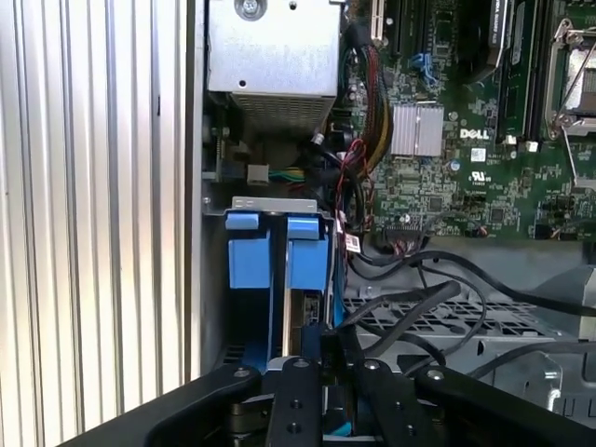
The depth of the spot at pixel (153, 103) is 333 millimetres.
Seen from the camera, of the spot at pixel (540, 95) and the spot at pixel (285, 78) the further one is the spot at pixel (540, 95).
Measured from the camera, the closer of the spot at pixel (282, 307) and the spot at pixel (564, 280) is the spot at pixel (282, 307).
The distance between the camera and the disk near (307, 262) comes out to 194 millimetres.
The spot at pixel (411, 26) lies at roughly 312 millimetres from the camera.
